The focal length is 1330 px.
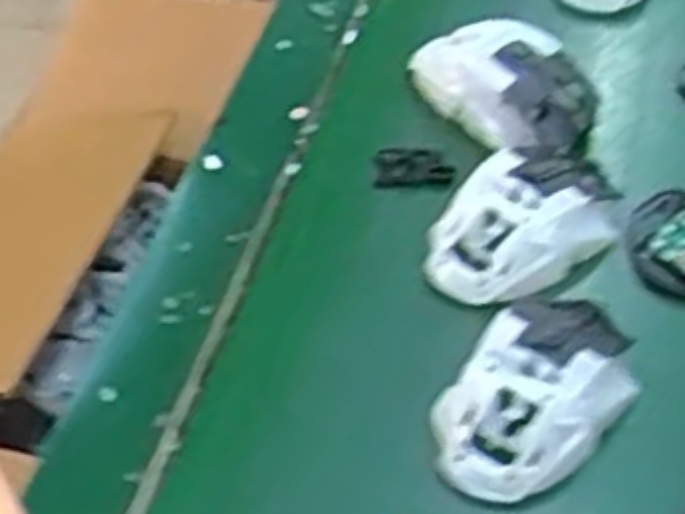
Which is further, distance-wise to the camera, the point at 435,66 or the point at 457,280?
the point at 435,66

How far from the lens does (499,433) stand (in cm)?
55.8

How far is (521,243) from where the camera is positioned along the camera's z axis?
2.070 ft

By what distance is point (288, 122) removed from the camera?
2.392 ft

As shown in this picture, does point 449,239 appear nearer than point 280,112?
Yes

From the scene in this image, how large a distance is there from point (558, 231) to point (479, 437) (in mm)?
124

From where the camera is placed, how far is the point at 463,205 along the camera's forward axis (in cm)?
64.0

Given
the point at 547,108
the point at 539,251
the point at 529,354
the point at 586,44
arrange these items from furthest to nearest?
1. the point at 586,44
2. the point at 547,108
3. the point at 539,251
4. the point at 529,354

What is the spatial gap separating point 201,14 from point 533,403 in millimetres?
1322

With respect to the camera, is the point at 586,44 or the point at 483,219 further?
the point at 586,44

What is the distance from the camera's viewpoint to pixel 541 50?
0.708 meters

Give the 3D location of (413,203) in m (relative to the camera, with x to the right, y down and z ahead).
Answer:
(0.037, -0.027, 0.677)

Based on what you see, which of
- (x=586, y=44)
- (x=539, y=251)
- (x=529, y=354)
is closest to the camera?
(x=529, y=354)

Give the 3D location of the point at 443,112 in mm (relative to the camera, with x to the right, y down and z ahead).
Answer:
(55, -79, 724)

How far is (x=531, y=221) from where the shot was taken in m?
0.631

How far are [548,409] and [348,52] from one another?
0.313m

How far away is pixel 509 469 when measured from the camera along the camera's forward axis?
1.817 feet

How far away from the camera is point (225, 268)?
2.122 ft

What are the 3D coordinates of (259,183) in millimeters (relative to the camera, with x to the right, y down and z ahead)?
(-43, -38, 692)

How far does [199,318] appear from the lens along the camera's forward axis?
0.618 meters

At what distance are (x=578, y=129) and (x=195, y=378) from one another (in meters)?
0.250

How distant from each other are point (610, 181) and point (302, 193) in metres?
0.162
